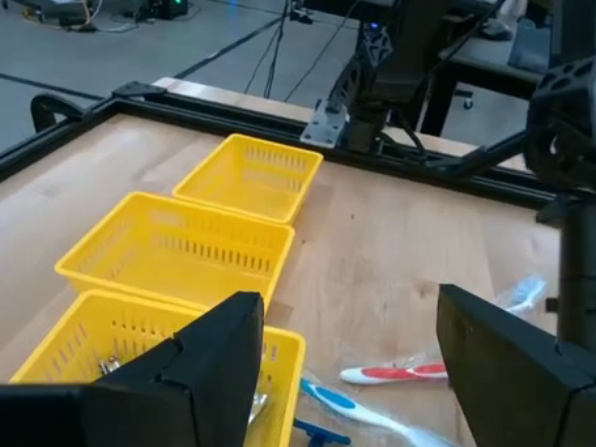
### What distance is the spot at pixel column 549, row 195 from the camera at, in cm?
57.0

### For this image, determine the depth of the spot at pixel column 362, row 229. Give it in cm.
48.2

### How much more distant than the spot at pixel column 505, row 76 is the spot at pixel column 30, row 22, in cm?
291.1

